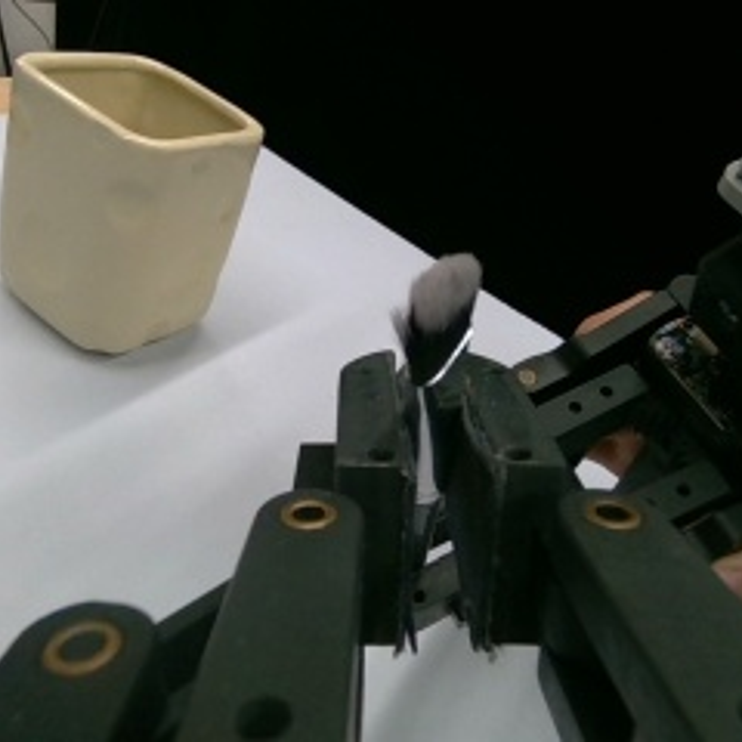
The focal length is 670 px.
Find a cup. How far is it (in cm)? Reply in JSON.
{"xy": [131, 146], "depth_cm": 23.9}
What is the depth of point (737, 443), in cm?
16.3
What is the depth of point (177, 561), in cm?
24.1
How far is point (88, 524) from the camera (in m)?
0.24
